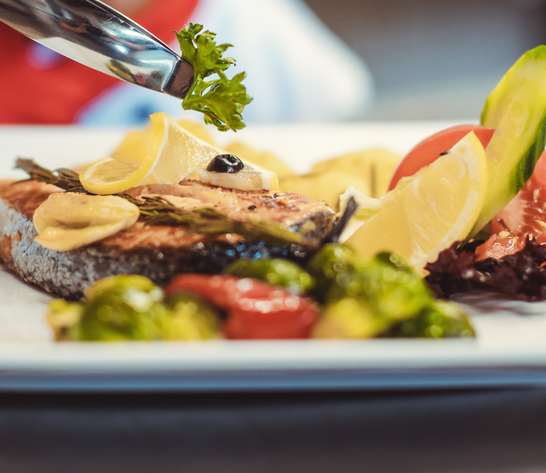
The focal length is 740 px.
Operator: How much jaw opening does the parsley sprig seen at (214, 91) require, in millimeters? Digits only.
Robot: 26
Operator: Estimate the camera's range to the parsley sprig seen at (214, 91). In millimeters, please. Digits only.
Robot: 279
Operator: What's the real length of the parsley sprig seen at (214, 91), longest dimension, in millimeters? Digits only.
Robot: 43
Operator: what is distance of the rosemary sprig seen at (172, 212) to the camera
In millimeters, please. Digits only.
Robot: 257
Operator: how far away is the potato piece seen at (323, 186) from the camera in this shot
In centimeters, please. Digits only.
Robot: 35.1
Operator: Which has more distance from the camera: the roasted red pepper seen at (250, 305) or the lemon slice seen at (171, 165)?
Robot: lemon slice
